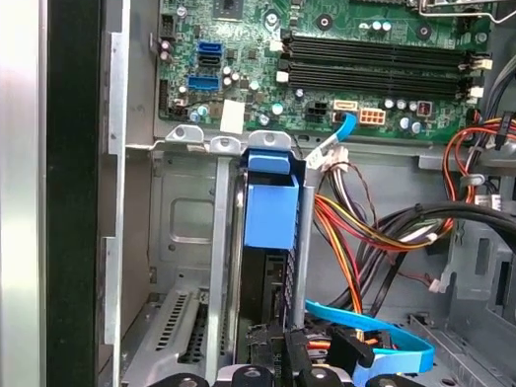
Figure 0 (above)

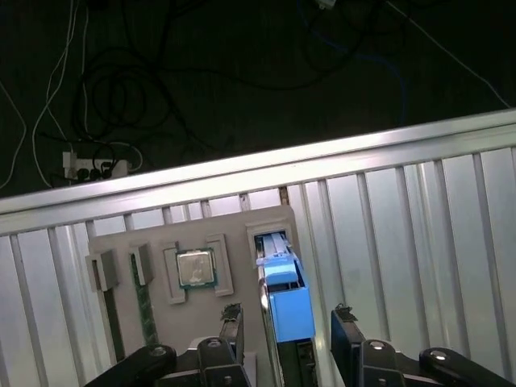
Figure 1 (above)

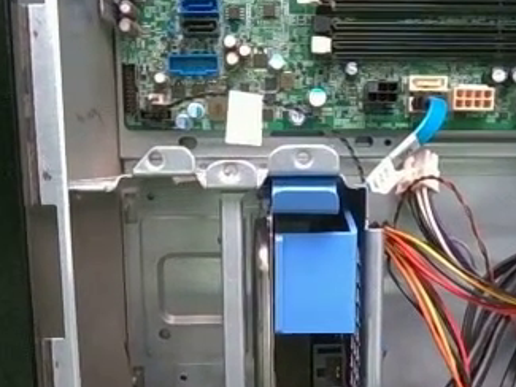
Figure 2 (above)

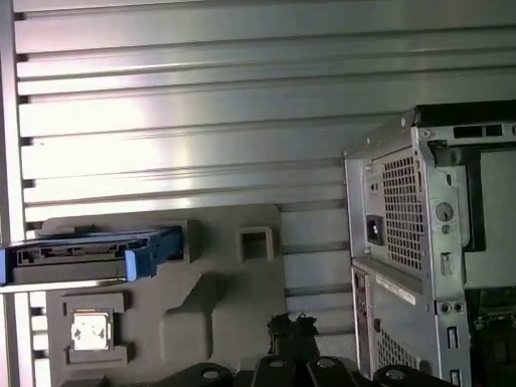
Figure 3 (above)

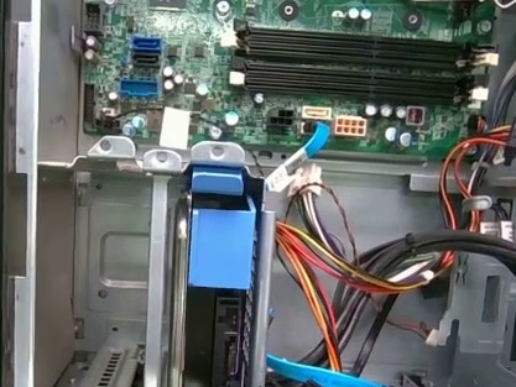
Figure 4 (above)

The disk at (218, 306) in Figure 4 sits 17 centimeters from the camera.
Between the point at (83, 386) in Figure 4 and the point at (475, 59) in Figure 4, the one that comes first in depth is the point at (83, 386) in Figure 4.
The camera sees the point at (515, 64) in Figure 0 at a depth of 29 centimeters.
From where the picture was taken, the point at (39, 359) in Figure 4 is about 21 centimeters away.
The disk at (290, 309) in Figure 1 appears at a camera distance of 16 centimeters.
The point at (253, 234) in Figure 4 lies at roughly 17 centimeters from the camera.
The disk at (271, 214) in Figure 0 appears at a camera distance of 16 centimeters.
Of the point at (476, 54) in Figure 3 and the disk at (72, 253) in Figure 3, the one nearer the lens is the disk at (72, 253) in Figure 3.
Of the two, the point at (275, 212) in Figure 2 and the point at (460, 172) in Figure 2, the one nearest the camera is the point at (275, 212) in Figure 2.
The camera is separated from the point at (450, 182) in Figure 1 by 32 centimeters.
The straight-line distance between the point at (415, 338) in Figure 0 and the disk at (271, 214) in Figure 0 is 9 centimeters.
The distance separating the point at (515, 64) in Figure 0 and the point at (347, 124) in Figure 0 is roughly 14 centimeters.
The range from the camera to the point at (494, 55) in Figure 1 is 114 centimeters.
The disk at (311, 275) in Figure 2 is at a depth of 16 centimeters.
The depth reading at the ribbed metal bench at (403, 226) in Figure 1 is 32 centimeters.
